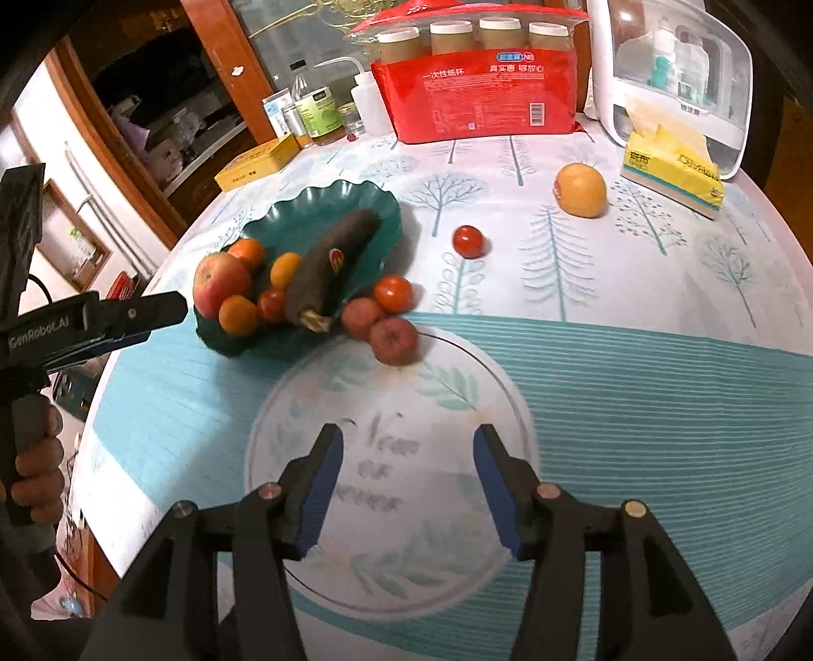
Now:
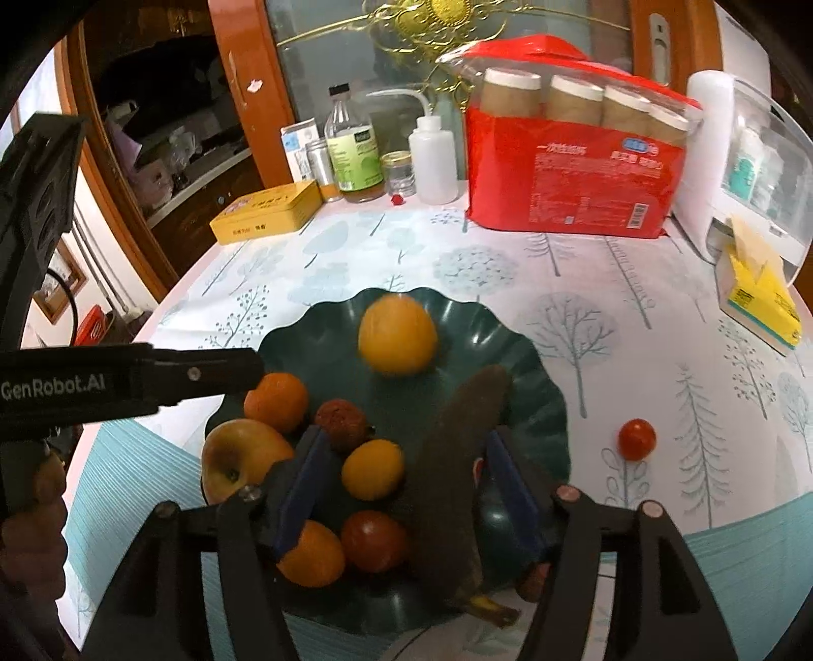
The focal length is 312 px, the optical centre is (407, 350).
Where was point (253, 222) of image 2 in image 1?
[246, 170]
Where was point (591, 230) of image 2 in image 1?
[495, 132]
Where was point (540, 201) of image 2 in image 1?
[441, 116]
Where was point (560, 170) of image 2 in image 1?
[448, 89]
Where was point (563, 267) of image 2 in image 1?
[457, 158]
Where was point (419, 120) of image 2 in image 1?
[356, 76]
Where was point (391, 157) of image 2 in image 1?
[345, 107]
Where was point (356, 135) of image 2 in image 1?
[314, 95]
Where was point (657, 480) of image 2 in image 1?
[494, 274]
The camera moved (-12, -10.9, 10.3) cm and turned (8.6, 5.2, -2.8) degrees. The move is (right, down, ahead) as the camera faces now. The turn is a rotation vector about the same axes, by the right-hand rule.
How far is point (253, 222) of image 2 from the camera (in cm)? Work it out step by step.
Same point in image 1: (246, 170)
Lens distortion: too large to triangulate
Depth ≈ 41.8 cm
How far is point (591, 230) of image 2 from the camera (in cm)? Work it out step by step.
Same point in image 1: (495, 132)
Lens distortion: too large to triangulate
Depth ≈ 31.6 cm
